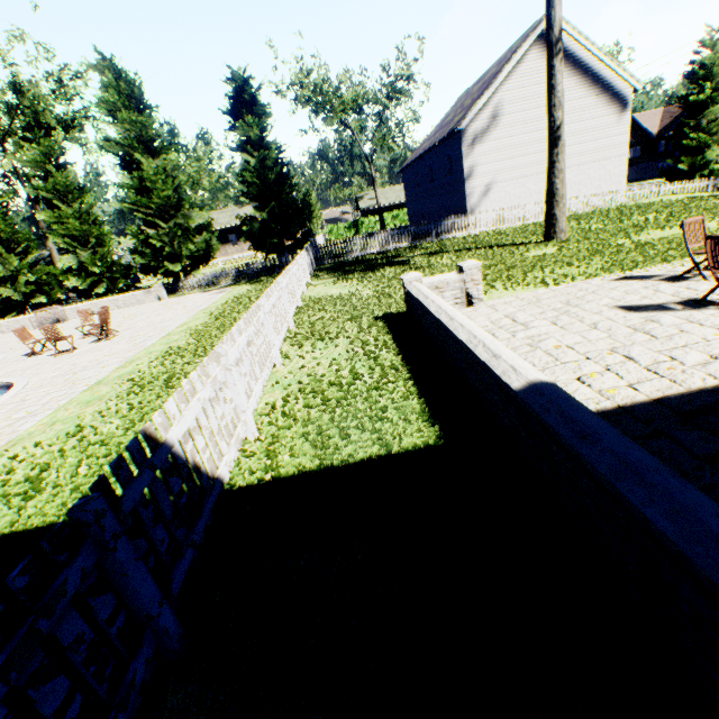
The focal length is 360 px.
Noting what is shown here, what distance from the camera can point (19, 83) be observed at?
2748cm

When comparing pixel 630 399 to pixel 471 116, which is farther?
pixel 471 116

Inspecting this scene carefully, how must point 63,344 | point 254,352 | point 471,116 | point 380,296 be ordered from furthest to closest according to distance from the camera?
point 471,116, point 63,344, point 380,296, point 254,352

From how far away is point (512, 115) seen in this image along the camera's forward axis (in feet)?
69.1

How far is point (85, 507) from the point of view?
1979 millimetres

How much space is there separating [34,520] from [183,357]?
5.64m

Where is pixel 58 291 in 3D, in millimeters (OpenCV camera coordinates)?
(-20781, -4700, 24859)

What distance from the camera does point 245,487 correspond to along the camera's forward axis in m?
3.98

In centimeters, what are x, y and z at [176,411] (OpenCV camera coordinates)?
(-164, 47, 324)

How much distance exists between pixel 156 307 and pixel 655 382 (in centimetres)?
2182

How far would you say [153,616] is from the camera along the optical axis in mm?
2303

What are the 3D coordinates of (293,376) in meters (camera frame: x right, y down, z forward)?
(-1.22, 0.32, 6.67)

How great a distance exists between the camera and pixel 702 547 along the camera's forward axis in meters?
1.63

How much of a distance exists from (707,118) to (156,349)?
129 ft

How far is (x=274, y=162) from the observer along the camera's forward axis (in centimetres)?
2362

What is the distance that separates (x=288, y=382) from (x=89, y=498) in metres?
4.55

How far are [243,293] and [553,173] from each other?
14366mm

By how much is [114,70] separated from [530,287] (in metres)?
26.5

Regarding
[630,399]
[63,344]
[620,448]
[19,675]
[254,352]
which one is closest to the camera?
[19,675]

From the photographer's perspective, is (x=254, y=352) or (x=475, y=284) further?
(x=475, y=284)

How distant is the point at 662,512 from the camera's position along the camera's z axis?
1827mm

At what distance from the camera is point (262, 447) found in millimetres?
4688

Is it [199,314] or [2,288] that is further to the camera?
[2,288]
